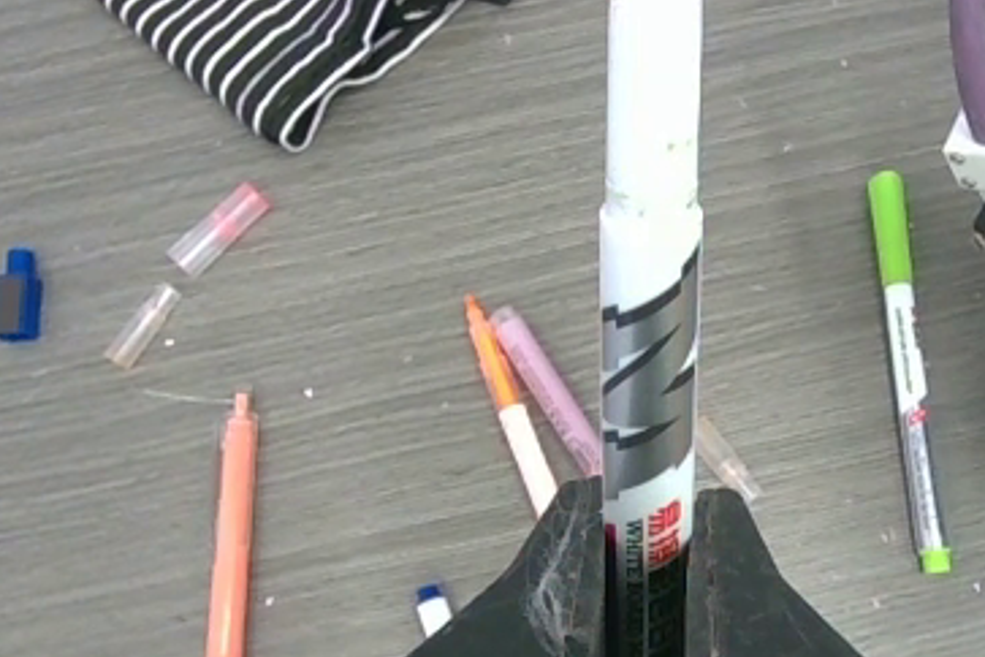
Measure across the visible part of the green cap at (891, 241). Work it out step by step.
Real span ≈ 4.1 cm
Edge pixels: (884, 171), (896, 282)
Span in the image = √((896 - 884)² + (282 - 171)²) = 112 px
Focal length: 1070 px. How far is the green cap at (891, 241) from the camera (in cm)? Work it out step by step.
Depth = focal length · real span / span in the image = 1070 · 4.1 / 112 = 39.2 cm
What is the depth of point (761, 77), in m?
0.405
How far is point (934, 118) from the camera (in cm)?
39.9
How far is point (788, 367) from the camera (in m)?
0.375
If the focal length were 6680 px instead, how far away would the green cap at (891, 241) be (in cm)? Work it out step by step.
Depth = focal length · real span / span in the image = 6680 · 4.1 / 112 = 244.5 cm
